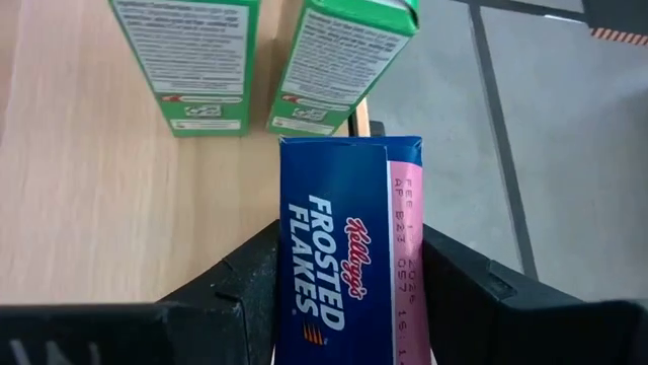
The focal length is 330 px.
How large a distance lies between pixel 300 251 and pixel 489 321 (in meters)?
0.044

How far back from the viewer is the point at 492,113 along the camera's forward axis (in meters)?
1.577

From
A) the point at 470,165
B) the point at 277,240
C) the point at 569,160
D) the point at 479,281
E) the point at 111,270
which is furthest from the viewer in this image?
the point at 569,160

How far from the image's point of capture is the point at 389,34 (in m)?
0.113

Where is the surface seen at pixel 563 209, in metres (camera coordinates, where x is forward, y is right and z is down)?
(1.559, 1.155, 0.141)

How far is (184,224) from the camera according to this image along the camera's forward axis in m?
0.188

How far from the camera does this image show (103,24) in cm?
20.1

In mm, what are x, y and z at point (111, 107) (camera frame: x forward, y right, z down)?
(192, -124, -42)

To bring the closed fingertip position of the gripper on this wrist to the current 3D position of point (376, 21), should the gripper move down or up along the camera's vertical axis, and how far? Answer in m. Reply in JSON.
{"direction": "up", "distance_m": 0.071}

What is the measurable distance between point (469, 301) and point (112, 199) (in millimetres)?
186

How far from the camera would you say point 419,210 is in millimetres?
85

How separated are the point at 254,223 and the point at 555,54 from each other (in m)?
2.195

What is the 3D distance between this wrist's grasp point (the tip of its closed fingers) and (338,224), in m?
0.028

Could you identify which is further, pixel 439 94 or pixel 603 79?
pixel 603 79

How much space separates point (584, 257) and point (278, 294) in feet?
6.342

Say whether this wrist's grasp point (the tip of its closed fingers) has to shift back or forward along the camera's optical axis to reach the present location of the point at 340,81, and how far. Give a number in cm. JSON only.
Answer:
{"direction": "forward", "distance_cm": 3.6}

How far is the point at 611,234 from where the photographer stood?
160.4cm

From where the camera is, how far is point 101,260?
17.3 cm

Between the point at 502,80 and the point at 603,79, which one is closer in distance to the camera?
the point at 502,80

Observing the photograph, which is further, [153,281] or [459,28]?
[459,28]

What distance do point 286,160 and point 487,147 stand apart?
64.41 inches

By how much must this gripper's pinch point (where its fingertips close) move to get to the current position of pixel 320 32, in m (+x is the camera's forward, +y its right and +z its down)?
(0.006, -0.011, -0.070)

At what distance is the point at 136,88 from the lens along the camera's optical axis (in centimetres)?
19.8

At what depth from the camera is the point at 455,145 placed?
1473 mm

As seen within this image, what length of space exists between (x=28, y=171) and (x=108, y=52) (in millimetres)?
82

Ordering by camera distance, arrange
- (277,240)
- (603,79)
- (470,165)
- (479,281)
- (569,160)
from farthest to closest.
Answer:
1. (603,79)
2. (569,160)
3. (470,165)
4. (277,240)
5. (479,281)

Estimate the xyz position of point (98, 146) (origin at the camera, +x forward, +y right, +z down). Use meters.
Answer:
(0.185, -0.127, -0.019)
